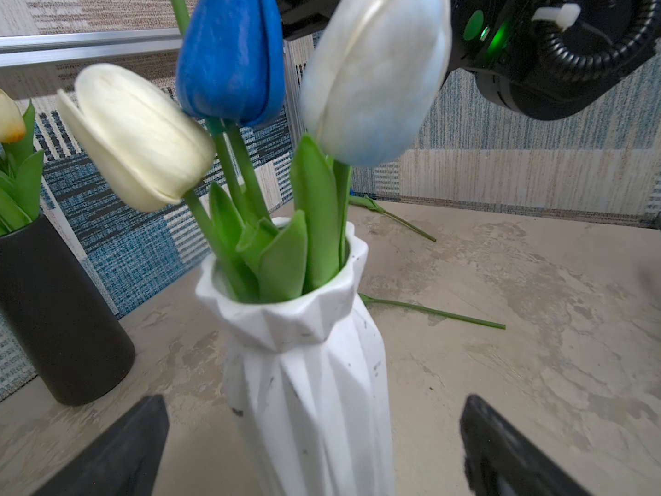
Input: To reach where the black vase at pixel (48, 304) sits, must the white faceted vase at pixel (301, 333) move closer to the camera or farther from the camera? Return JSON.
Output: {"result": "farther"}
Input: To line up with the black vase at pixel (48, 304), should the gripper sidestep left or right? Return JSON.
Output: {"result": "left"}
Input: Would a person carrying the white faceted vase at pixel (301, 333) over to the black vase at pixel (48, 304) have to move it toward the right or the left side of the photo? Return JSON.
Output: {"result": "left"}
